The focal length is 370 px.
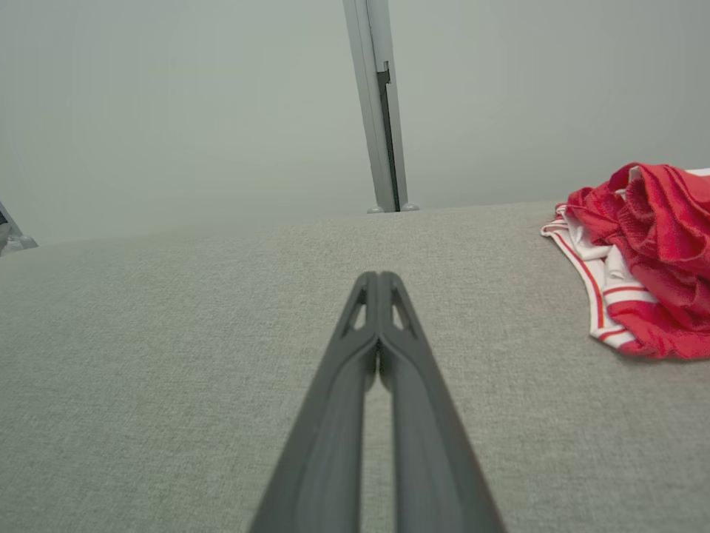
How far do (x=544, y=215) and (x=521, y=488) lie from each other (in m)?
0.29

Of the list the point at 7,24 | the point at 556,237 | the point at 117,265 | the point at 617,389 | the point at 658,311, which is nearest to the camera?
the point at 617,389

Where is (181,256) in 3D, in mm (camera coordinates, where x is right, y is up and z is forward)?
(-193, 12, 419)

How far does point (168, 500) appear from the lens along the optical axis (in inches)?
7.43

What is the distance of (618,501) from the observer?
0.480 feet

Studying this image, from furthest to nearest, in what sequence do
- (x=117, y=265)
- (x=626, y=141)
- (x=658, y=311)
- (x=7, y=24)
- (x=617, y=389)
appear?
(x=7, y=24) → (x=626, y=141) → (x=117, y=265) → (x=658, y=311) → (x=617, y=389)

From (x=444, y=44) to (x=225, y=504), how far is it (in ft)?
2.09

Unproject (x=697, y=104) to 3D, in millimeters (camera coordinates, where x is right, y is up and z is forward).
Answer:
(547, 260, 518)

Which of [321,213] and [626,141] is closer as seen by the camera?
[626,141]

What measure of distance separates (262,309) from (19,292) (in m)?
0.33

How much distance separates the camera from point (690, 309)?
0.19 meters

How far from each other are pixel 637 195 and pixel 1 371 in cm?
50.8

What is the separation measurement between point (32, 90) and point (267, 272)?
802 millimetres

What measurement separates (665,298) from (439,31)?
0.52 meters

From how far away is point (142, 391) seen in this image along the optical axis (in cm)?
25.0

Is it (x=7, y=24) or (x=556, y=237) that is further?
(x=7, y=24)

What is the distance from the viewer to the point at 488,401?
195 millimetres

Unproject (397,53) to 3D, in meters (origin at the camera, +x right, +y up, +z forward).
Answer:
(0.069, 0.348, 0.581)

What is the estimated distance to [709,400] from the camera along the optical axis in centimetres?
17.1

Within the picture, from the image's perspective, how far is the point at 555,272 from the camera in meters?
0.28

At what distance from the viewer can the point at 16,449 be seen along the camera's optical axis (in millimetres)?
233

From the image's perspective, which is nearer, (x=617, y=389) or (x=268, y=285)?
(x=617, y=389)

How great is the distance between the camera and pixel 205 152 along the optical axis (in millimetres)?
757
